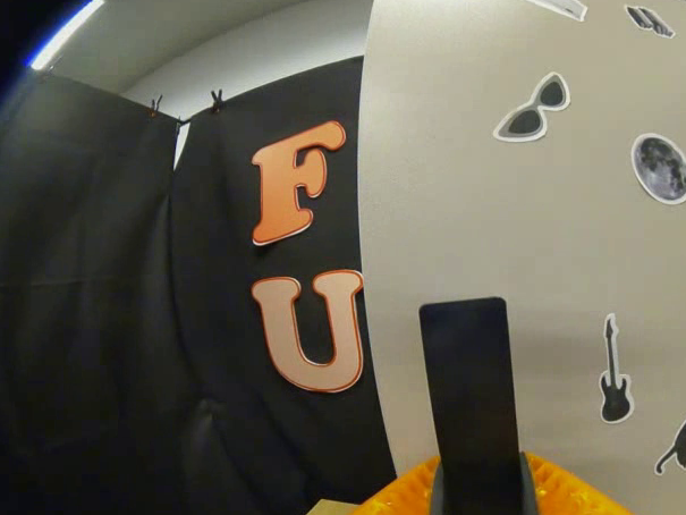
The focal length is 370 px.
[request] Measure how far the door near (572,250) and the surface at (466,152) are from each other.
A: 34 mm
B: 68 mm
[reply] B: 68 mm
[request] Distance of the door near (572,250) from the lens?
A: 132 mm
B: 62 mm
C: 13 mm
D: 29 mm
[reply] A: 132 mm
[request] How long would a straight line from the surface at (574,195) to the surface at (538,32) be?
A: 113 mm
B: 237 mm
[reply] A: 113 mm
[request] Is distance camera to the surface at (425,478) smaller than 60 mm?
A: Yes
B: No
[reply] B: No
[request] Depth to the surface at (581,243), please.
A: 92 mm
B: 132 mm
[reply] B: 132 mm
